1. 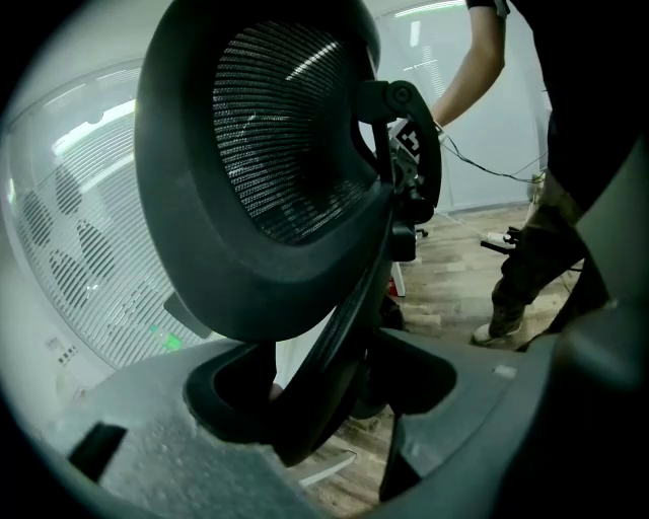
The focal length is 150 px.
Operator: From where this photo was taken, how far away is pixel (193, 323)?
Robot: The depth is 50 cm.
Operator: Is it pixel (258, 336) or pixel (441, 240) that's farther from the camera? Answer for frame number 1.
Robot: Pixel (441, 240) lies farther out.
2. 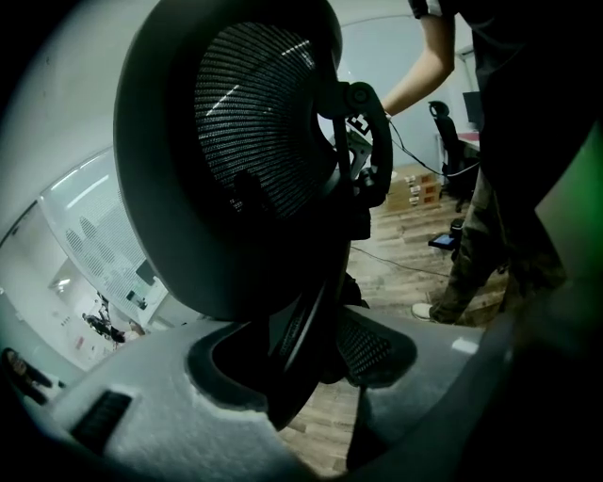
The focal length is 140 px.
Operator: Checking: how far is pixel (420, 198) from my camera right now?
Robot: About 144 cm from the camera.
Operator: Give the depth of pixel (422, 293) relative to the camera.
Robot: 83 cm.
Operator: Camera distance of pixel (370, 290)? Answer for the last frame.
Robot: Around 105 cm.
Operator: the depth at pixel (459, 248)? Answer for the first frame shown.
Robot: 116 cm.
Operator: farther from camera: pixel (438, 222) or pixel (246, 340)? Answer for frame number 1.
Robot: Pixel (438, 222) sits farther back.
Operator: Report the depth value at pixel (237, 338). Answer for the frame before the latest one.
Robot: Looks like 7 cm.
